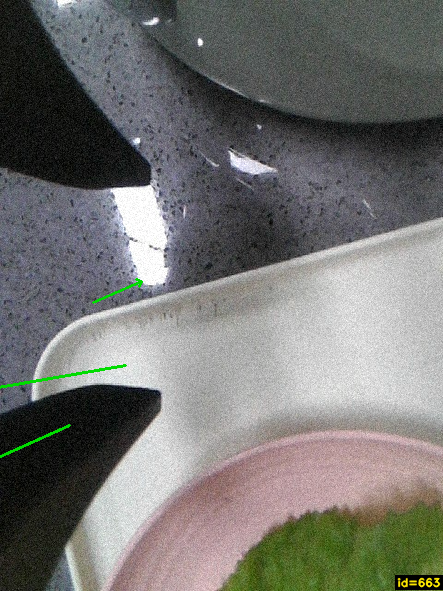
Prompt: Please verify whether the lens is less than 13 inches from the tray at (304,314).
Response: Yep.

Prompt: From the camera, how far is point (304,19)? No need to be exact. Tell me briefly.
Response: About 7 inches.

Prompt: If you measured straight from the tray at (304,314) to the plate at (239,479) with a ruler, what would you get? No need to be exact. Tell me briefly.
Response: It's about 3 inches.

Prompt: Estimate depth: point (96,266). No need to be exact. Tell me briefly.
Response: It's about 8 inches away.

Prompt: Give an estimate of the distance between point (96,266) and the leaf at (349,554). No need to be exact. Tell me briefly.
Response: Approximately 6 inches.

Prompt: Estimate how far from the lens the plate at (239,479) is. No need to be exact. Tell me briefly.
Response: Estimated at 8 inches.

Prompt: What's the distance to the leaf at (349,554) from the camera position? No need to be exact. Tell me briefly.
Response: It's 7 inches away.

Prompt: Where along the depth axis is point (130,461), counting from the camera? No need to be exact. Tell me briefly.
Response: Its depth is about 8 inches.

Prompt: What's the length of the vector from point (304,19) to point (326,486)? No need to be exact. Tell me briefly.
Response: About 8 inches.

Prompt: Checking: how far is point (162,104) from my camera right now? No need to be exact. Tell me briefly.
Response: 8 inches from the camera.

